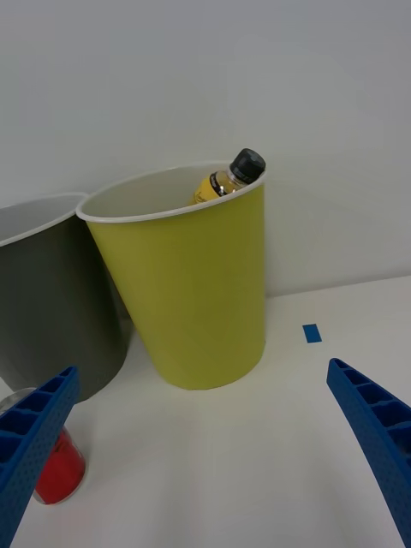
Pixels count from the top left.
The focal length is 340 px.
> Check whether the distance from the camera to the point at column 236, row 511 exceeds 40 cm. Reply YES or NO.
NO
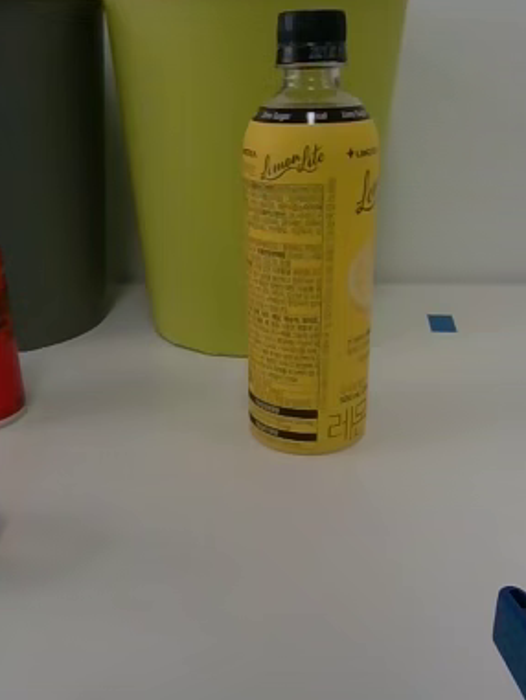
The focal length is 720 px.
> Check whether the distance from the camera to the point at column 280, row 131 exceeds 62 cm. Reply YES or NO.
NO
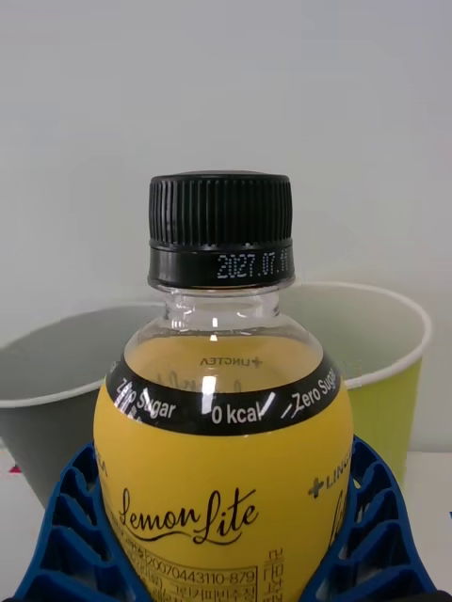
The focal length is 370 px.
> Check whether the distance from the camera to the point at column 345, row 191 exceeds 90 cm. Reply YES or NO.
NO
